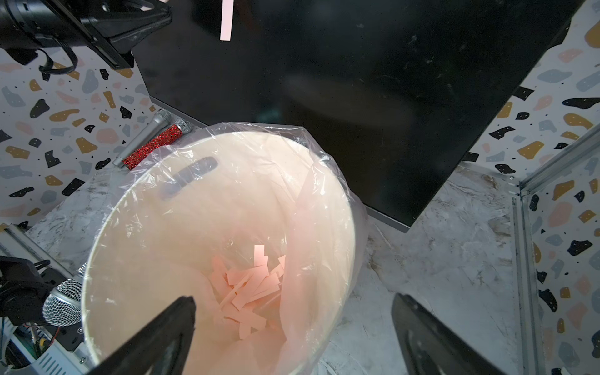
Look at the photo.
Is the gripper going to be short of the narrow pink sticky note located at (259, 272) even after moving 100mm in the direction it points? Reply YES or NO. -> YES
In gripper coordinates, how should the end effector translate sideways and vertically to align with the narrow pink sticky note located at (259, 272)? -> 2.7in to the left, then 8.6in down
